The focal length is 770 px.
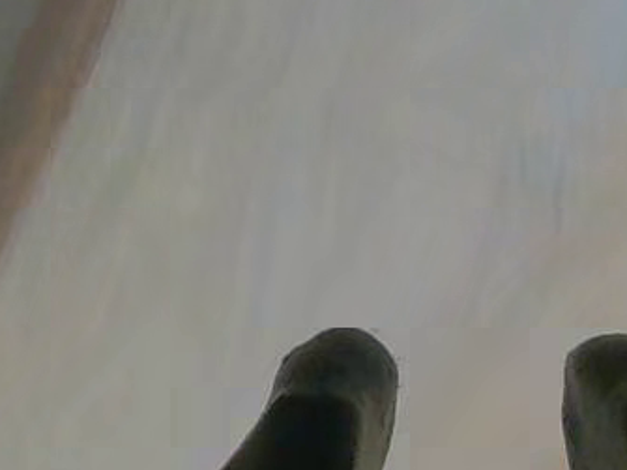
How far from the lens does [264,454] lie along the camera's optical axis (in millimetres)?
69

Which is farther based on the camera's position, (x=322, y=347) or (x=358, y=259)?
(x=358, y=259)

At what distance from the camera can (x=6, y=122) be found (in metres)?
0.920

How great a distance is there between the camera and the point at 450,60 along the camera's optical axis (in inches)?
9.41

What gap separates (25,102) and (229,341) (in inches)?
29.18

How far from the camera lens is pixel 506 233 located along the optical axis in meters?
0.181

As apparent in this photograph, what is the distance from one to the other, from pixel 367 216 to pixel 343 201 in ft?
0.061

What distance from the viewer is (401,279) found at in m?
0.207

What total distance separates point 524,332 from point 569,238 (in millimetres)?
23

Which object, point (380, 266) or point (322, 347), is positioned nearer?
point (322, 347)

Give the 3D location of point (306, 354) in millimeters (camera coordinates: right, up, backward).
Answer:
(-1, -15, -95)

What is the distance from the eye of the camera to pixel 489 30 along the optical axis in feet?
0.749

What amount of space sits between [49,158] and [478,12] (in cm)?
65.1

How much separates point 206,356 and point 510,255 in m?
0.139

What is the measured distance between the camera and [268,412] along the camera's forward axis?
0.254 ft

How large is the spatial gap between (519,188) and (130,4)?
712mm

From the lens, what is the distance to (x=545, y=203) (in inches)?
6.87

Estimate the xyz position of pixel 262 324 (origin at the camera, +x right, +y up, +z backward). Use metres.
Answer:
(-0.016, -0.030, -0.257)

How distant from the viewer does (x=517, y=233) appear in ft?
0.583

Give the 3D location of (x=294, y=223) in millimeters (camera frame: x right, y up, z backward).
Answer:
(-6, 3, -275)
